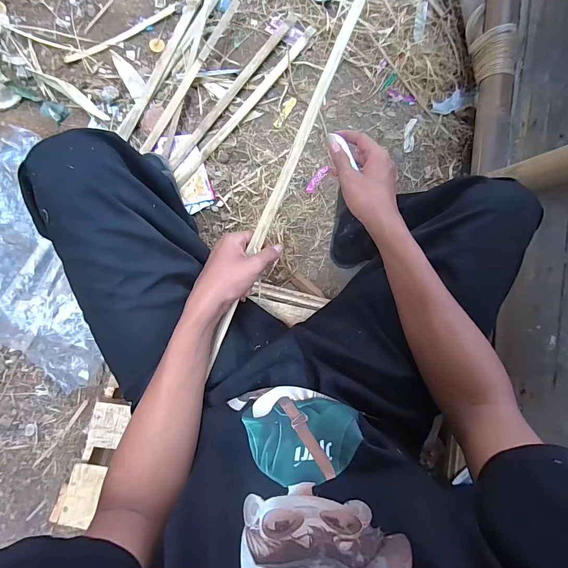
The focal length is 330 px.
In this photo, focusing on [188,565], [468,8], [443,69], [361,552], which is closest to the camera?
[188,565]

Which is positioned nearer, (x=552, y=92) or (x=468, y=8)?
(x=552, y=92)

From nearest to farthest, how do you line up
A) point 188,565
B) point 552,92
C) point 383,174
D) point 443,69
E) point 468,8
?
point 188,565 < point 383,174 < point 552,92 < point 468,8 < point 443,69

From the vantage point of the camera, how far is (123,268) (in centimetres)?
33.9

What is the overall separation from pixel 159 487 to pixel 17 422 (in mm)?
700

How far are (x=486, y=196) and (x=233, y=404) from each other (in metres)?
0.385

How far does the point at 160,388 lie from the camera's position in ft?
1.125

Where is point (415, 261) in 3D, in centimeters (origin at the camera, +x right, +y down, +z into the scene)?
(14.6, -2.7, 37.0)

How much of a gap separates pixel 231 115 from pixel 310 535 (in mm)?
845

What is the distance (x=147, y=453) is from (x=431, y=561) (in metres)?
0.248

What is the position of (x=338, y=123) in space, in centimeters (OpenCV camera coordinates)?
(14.4, -43.4, 86.0)

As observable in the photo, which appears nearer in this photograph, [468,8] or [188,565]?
[188,565]

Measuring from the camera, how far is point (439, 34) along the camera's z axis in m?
0.867

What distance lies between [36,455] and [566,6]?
4.914 feet

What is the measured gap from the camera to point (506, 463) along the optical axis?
267 millimetres

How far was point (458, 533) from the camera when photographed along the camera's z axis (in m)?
0.241

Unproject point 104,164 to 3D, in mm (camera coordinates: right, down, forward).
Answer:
(-184, -123, 325)

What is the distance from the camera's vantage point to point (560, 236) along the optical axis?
64.8 cm

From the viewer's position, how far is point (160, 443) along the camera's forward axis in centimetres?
33.1

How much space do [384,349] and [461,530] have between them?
0.638 ft

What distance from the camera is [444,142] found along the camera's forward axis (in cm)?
88.4

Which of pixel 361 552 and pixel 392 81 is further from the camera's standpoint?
pixel 392 81

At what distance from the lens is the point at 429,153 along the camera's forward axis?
88.6 centimetres
